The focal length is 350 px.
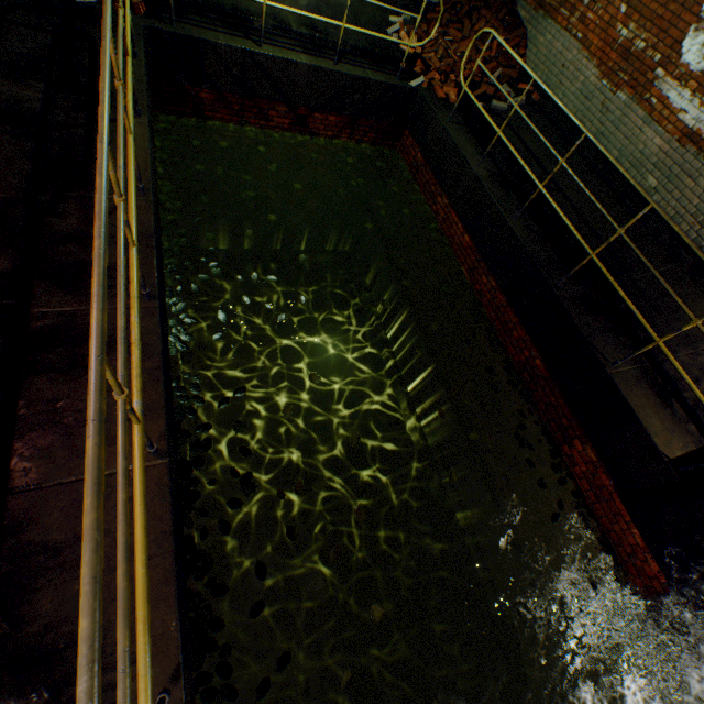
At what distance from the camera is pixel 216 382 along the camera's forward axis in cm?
744

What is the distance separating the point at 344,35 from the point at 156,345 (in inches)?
283

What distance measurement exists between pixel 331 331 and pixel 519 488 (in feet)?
18.2

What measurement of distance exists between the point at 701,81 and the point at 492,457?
617 centimetres

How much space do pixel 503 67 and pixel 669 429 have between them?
7554 millimetres

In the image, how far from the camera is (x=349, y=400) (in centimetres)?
845

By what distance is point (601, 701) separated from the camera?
4.93 m

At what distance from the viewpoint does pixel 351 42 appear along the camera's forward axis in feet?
21.5

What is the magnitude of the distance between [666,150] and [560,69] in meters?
2.72

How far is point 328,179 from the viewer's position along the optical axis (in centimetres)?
793

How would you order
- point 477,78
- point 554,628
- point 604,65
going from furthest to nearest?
point 477,78 → point 604,65 → point 554,628

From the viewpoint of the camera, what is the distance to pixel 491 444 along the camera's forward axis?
20.0ft

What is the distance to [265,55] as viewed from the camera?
5.56m

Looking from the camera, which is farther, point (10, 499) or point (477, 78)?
point (477, 78)

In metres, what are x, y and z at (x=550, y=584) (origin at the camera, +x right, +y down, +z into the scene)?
(2.97, 3.48, 5.27)

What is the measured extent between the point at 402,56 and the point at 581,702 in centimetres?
1144

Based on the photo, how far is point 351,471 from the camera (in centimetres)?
773

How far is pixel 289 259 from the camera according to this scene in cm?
950

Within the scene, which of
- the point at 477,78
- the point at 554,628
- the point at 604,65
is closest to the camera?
the point at 554,628

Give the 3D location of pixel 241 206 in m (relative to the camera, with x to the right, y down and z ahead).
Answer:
(-2.48, -3.26, 7.88)

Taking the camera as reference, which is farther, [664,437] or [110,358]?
[664,437]

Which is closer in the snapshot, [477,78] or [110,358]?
[110,358]

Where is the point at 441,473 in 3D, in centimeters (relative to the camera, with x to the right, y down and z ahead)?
(190, 258, 746)
